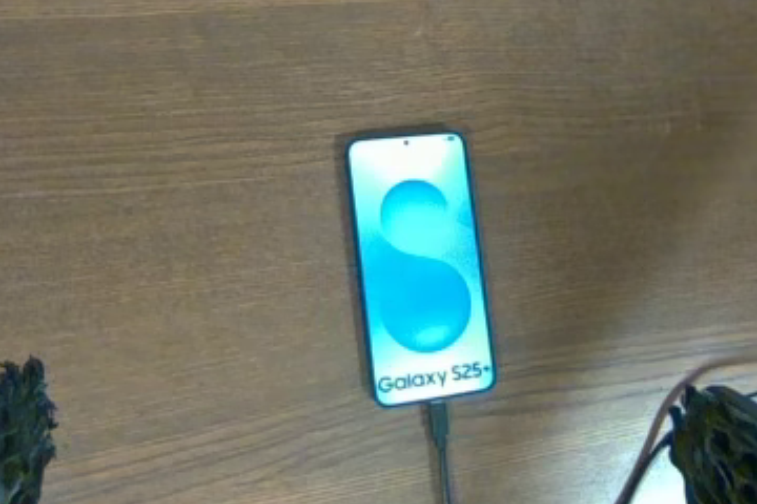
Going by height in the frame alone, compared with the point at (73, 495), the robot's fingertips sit higher.
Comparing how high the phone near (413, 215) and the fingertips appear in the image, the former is higher.
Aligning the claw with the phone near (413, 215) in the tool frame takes 2.3 cm to the right and 13.0 cm down.
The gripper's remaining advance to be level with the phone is 28.8 cm.
